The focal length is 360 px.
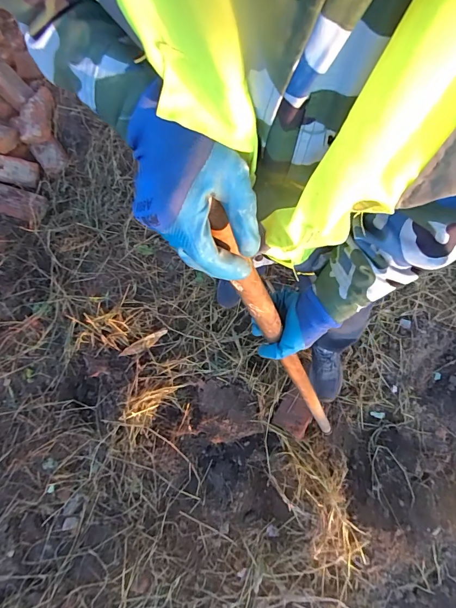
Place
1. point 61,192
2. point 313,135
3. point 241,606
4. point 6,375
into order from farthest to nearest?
point 61,192
point 6,375
point 241,606
point 313,135

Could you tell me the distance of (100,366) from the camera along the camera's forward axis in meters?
1.277

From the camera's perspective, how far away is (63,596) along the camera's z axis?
3.775ft

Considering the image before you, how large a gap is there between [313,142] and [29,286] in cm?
143.1

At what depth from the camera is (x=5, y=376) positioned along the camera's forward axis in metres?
1.311

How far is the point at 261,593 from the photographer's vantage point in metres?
1.195

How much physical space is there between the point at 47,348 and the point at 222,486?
82.1 centimetres

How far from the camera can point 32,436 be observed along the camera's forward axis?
1272 millimetres

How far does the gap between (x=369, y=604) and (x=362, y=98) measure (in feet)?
5.113

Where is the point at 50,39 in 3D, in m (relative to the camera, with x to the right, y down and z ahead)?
(-0.138, -0.205, 0.278)

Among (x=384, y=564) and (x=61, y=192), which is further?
(x=61, y=192)

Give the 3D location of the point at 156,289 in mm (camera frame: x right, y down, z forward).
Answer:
(-266, -56, 1327)

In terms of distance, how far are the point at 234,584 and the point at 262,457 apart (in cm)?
40.6

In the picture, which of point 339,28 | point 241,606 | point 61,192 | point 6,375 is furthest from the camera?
point 61,192

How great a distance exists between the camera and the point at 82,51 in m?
0.267

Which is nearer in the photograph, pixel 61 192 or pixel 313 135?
pixel 313 135

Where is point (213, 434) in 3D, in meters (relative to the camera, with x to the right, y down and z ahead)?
(-0.050, 0.454, 1.238)

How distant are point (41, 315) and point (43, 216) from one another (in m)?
0.458

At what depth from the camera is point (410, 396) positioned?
1.264 m

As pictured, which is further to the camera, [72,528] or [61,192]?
[61,192]

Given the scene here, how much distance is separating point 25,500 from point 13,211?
1127 millimetres

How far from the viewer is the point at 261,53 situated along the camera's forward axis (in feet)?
0.634

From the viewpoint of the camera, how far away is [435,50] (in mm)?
156
